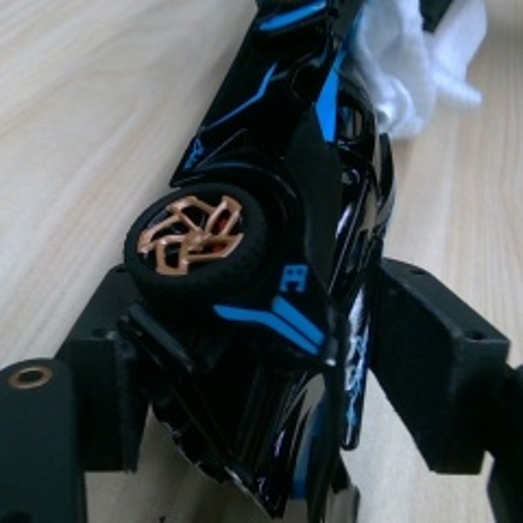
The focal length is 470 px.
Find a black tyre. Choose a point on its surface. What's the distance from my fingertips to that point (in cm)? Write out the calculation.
Where the fingertips would meet: at (262, 293), depth ≈ 11.4 cm
Black tyre: at (197, 234), depth ≈ 8.1 cm
Ahead = object depth - fingertip depth = 8.1 - 11.4 = -3.3 cm
Right of the fingertips ≈ -1.4 cm
Down from the fingertips ≈ -1.2 cm
Straight-line distance = √(ahead² + right² + down²) = √((-3.3)² + (-1.4)² + (-1.2)²) = 3.8 cm
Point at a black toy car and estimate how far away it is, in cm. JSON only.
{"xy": [251, 249], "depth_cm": 7.7}
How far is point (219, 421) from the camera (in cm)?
7.5
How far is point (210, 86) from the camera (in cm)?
19.5
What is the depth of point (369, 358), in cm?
9.1
